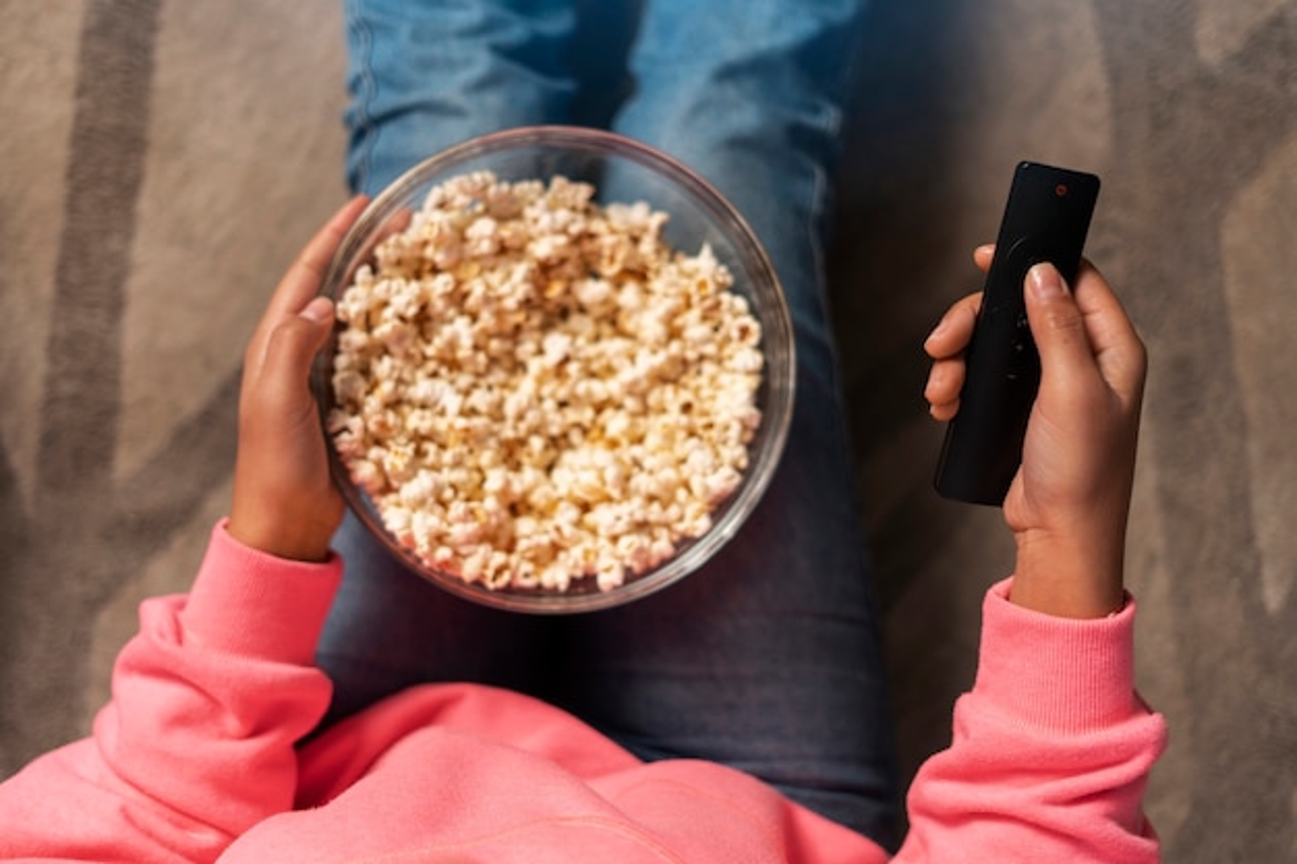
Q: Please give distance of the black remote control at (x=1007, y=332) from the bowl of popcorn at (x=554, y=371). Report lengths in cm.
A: 23.2 cm
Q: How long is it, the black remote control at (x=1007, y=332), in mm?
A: 145 mm
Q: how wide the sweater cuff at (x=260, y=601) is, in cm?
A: 6.4 cm
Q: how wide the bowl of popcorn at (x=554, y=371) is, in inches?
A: 9.1 in
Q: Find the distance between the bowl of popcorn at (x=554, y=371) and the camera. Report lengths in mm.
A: 869 mm
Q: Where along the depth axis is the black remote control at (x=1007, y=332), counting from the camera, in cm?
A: 75.2 cm
